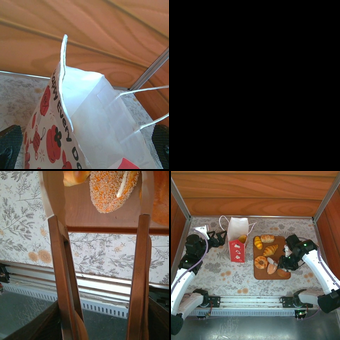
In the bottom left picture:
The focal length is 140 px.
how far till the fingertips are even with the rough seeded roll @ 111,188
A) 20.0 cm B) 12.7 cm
B

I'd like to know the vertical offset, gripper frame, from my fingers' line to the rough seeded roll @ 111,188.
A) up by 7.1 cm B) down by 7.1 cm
A

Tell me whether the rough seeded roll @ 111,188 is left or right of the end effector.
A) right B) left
A

